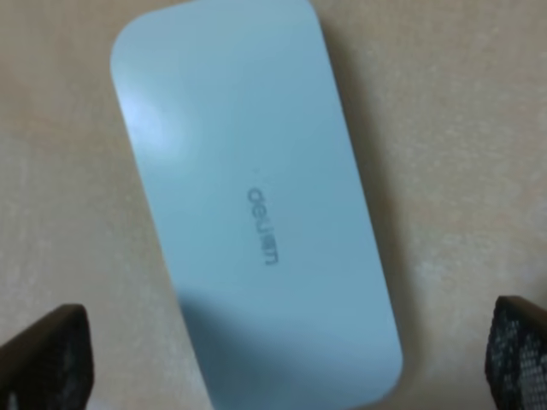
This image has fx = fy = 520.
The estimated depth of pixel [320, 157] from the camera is 0.145 meters.
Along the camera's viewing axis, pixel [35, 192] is 0.175 meters out.
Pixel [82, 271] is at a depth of 0.178 meters.
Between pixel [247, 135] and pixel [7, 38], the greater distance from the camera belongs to pixel [7, 38].
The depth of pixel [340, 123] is 0.145 meters.
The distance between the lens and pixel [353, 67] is 0.174 meters.
